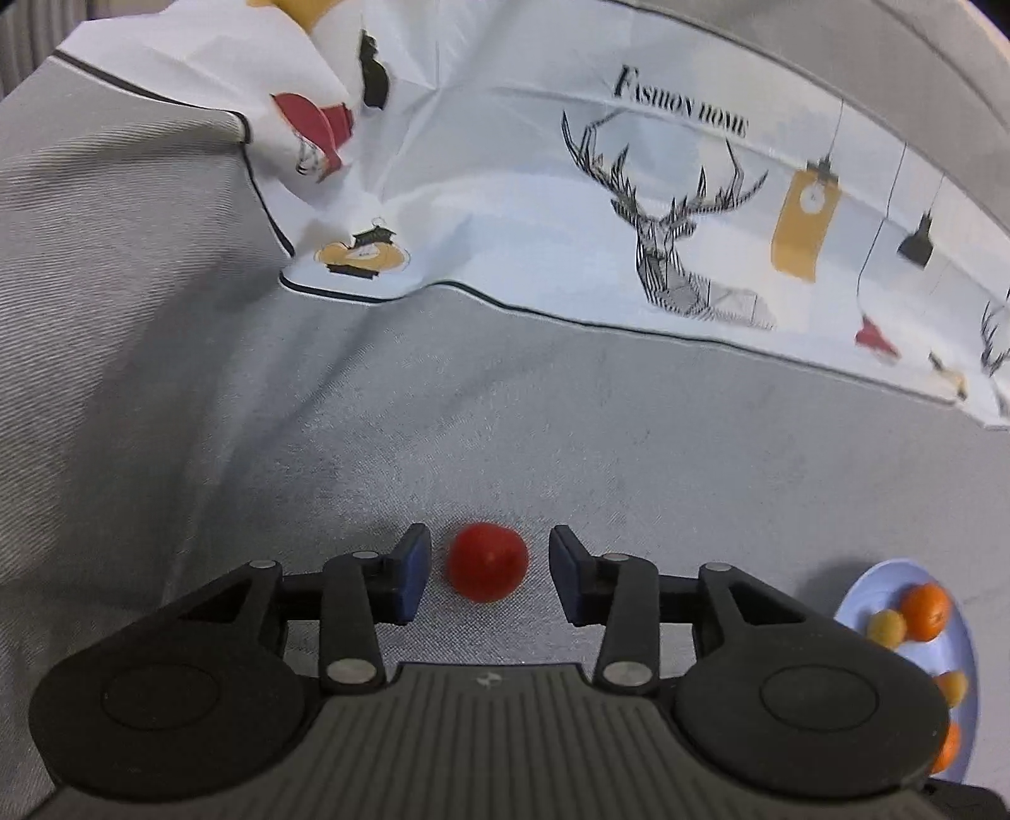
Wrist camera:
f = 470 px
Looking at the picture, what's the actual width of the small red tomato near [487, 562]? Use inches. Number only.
1.3
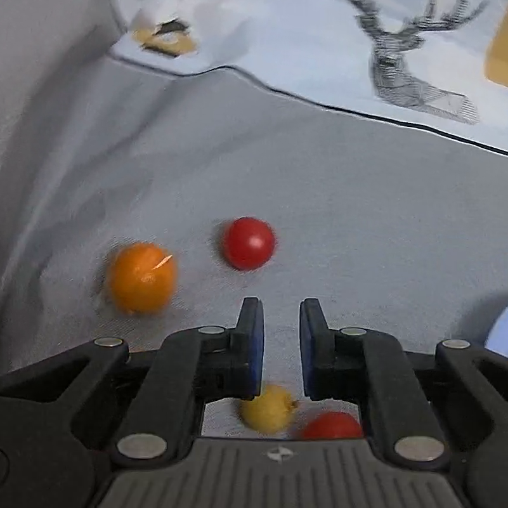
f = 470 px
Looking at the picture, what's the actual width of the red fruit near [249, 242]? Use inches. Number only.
1.3
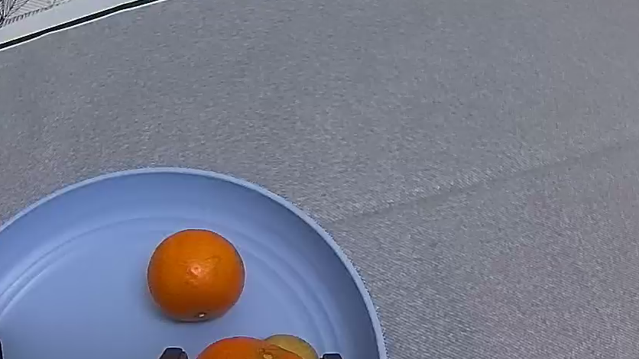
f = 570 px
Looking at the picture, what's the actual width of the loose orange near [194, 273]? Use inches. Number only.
1.6
